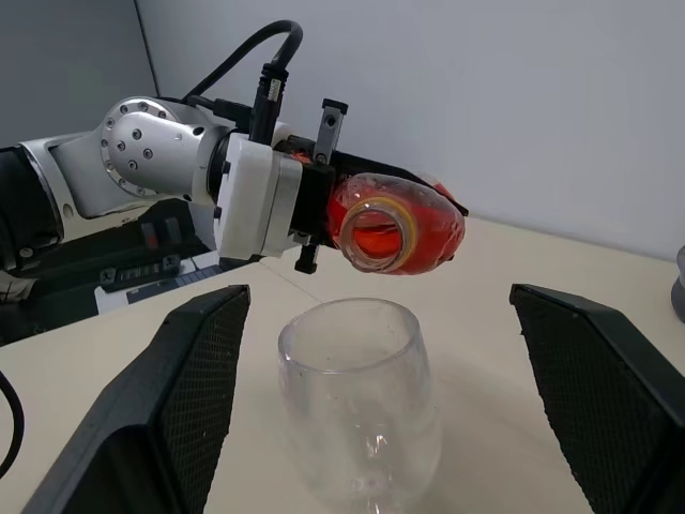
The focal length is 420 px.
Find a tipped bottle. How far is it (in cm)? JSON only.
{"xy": [402, 220], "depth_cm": 18.1}
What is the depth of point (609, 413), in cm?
6.7
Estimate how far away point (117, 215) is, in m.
0.277
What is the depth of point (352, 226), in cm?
18.9
